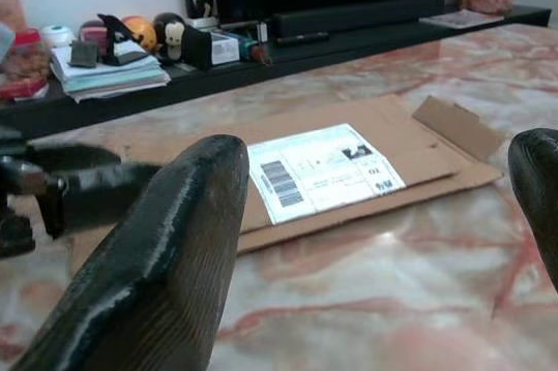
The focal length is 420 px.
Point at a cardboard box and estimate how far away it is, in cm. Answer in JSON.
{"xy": [437, 148], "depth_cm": 35.3}
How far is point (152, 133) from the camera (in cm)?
40.5
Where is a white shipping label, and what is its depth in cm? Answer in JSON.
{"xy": [307, 174], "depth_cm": 30.9}
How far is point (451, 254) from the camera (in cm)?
23.8
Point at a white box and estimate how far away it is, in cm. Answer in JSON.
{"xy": [223, 45], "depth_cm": 112.0}
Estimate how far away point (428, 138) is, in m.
0.36
